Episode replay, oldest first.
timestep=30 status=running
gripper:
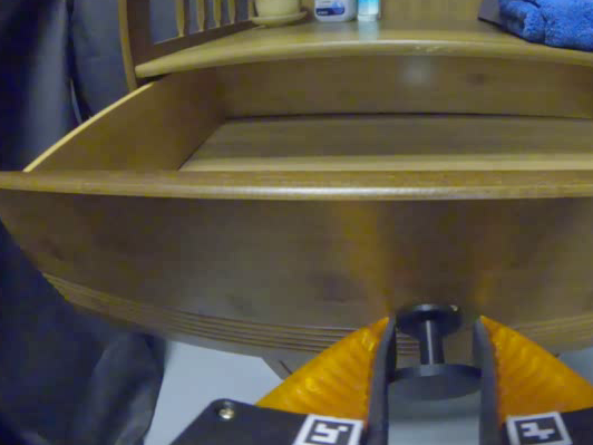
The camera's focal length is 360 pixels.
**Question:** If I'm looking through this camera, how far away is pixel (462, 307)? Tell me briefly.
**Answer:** About 13.2 centimetres from the camera.

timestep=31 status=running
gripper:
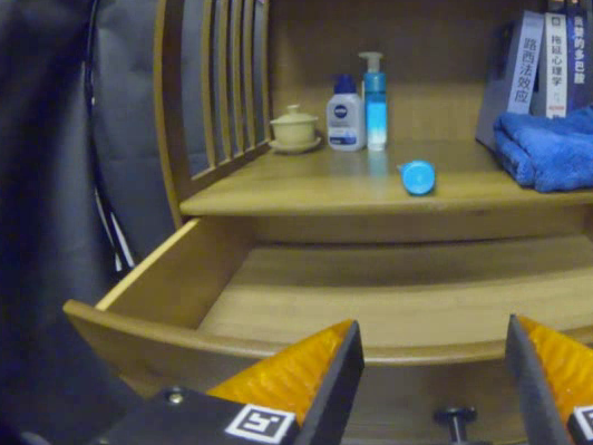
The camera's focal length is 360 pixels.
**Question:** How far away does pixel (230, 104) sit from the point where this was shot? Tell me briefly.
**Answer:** Roughly 50.1 centimetres from the viewpoint.

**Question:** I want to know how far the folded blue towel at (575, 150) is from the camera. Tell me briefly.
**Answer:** I'd say 26.9 centimetres.

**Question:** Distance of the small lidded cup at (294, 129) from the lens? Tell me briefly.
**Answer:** I'd estimate 58.7 centimetres.

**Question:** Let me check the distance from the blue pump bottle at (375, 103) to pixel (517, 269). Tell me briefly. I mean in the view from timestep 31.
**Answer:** My estimate is 37.9 centimetres.

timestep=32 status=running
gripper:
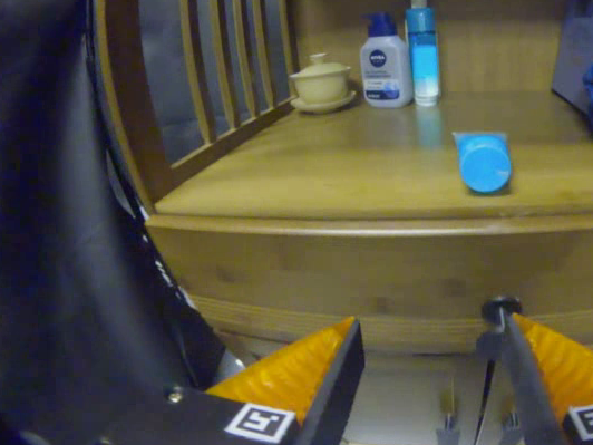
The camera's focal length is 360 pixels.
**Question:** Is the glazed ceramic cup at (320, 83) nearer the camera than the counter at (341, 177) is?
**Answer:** Nope

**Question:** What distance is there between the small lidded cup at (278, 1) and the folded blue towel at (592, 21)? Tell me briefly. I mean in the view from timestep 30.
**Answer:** They're about 43.2 centimetres apart.

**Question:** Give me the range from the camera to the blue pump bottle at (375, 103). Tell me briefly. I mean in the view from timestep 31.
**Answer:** It's 56.7 centimetres away.

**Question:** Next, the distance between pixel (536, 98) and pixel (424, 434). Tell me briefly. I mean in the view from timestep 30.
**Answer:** Close to 76.4 centimetres.

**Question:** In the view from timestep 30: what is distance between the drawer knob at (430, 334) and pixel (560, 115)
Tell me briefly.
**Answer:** They're about 38.5 centimetres apart.

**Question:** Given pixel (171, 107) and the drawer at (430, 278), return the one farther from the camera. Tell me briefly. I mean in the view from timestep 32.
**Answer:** I think pixel (171, 107).

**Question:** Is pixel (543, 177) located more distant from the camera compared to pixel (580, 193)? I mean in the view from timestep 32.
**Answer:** Yep

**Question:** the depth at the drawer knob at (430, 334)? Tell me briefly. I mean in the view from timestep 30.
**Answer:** It's about 12.8 centimetres away.

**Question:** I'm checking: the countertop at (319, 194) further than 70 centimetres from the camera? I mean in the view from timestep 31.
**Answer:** Nope

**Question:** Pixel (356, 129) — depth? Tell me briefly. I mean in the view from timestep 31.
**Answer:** About 57.7 centimetres from the camera.

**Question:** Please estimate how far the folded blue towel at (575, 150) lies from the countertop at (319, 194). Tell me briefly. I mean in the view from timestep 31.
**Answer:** Roughly 26.7 centimetres in a straight line.

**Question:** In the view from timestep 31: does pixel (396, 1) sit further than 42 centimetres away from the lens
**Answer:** Yep

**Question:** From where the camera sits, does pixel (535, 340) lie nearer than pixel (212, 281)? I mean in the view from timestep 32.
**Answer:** Yep

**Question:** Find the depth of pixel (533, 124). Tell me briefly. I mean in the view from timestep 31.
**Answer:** 35.7 centimetres from the camera.

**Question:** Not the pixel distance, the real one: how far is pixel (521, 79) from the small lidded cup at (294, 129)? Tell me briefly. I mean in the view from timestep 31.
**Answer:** About 36.6 centimetres.

